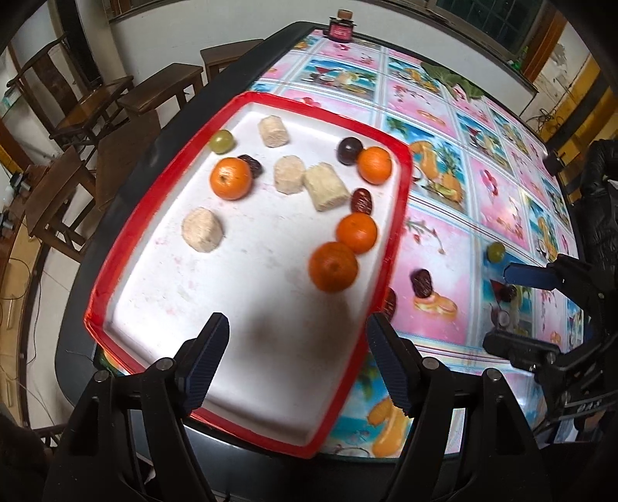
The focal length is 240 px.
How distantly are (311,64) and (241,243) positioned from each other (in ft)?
1.182

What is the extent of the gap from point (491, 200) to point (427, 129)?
14.1cm

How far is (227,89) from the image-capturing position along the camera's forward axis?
0.904 feet

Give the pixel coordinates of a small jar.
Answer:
[340,28]

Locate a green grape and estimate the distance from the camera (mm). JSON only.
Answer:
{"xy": [496, 251], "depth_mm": 200}

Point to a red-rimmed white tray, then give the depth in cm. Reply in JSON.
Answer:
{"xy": [398, 216], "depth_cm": 19.6}

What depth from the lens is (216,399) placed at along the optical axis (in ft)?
0.484

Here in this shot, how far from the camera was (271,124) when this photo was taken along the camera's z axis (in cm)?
21.1

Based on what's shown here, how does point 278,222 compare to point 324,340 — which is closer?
point 324,340

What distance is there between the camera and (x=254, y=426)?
0.460 ft

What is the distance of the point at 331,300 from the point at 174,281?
129 mm

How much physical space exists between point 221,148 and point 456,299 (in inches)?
11.04

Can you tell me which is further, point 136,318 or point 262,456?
point 136,318

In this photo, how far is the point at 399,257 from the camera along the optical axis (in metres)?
0.205

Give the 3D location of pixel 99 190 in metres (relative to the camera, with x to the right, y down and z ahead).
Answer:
(-0.601, -0.191, 0.514)

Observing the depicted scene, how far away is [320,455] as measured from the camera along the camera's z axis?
138mm

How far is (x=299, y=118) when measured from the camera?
0.244m

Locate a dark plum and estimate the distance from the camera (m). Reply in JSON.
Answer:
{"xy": [349, 150], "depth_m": 0.213}

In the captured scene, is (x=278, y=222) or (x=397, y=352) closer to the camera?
(x=397, y=352)

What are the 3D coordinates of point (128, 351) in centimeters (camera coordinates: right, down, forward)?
(-13.9, 8.1, 14.6)

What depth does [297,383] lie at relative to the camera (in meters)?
0.158
